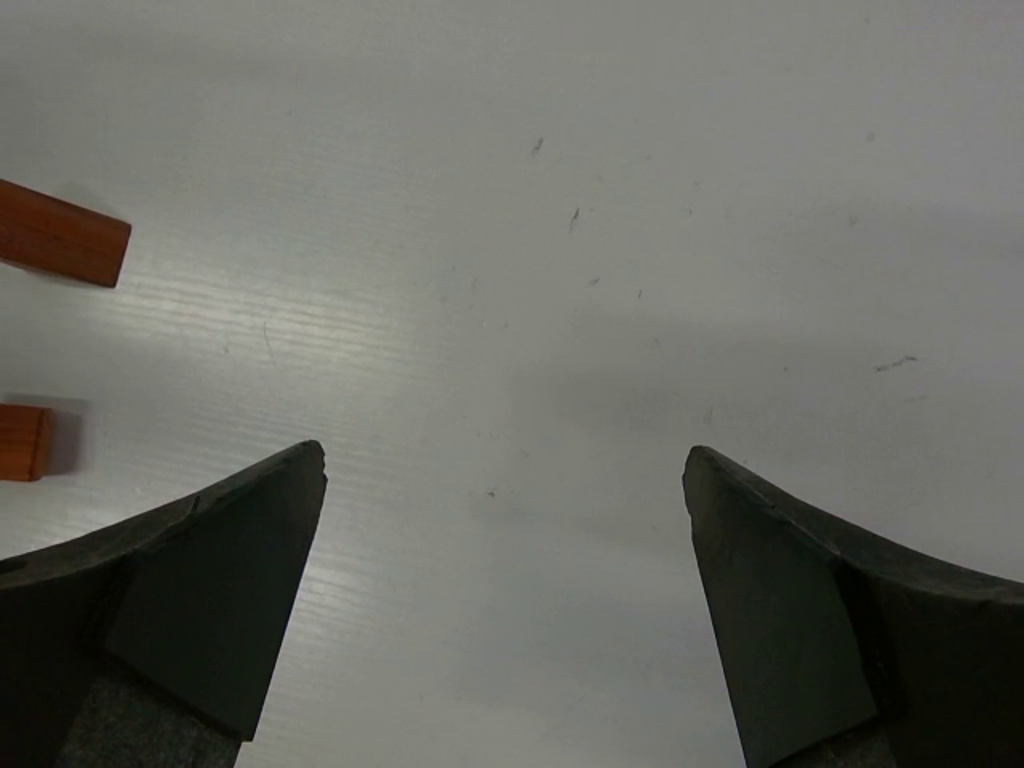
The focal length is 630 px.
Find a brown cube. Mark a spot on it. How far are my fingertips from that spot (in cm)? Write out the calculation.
Where the fingertips would meet: at (502, 458), depth ≈ 14.9 cm
Brown cube: at (26, 428), depth ≈ 24.7 cm
Forward = object depth − fingertip depth = 24.7 − 14.9 = 9.8 cm
Right of the fingertips ≈ -19.3 cm
Down from the fingertips ≈ 0.0 cm
Total distance = √(forward² + right² + down²) = √(9.8² + (-19.3)² + 0.0²) = 21.6 cm
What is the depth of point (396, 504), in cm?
26.0
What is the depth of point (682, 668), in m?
0.254
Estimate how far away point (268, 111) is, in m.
0.276
